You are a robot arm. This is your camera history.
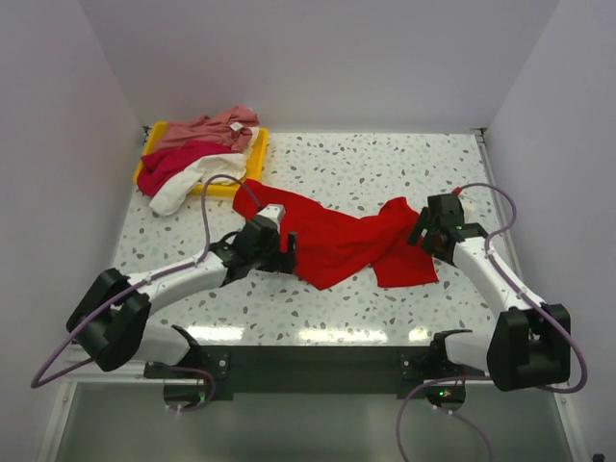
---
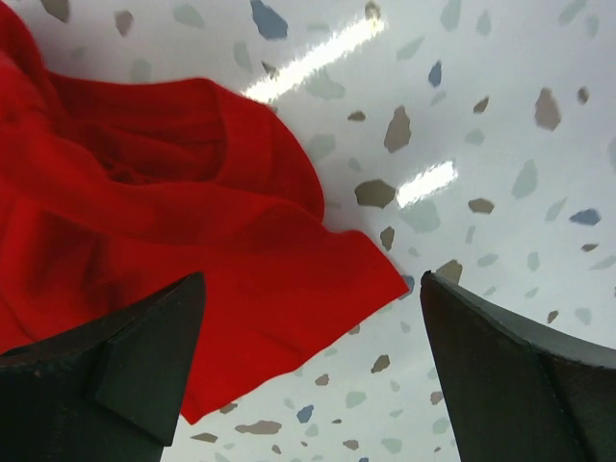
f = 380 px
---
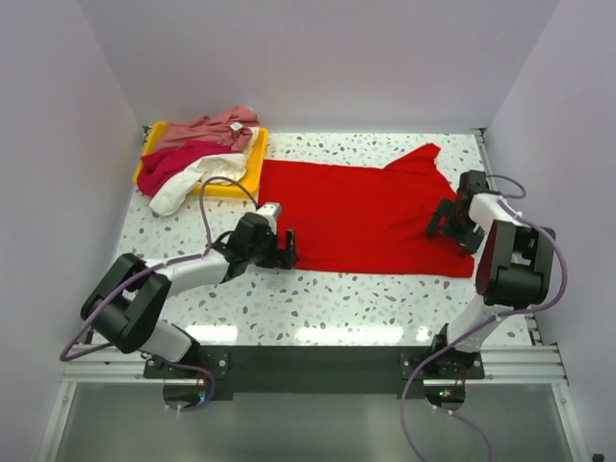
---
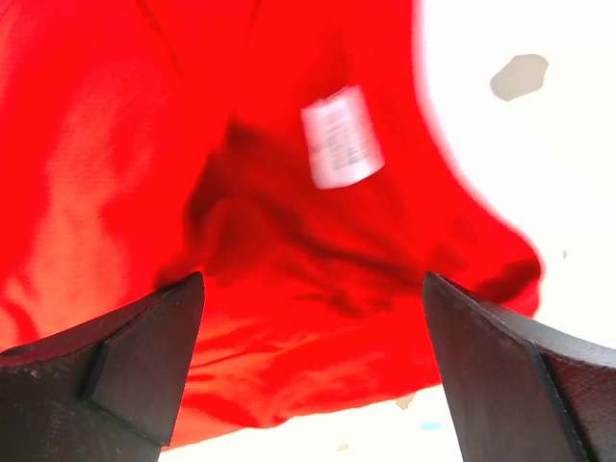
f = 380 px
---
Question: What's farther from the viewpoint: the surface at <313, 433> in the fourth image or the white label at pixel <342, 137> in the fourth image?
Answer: surface at <313, 433> in the fourth image

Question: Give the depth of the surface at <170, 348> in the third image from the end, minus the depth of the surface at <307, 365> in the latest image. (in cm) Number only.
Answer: -7.3

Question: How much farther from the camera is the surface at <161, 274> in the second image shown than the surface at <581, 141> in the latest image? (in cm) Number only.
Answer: 8.3

